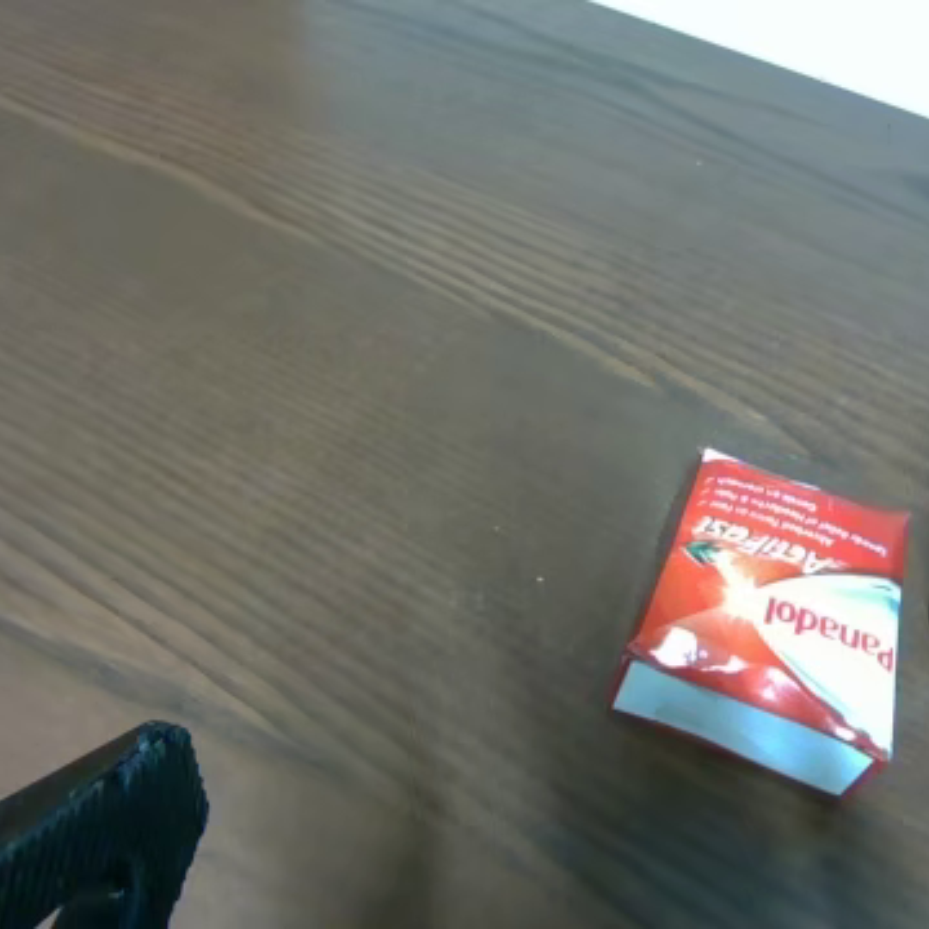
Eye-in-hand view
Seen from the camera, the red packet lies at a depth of 221 mm.
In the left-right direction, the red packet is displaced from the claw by 50 mm right.
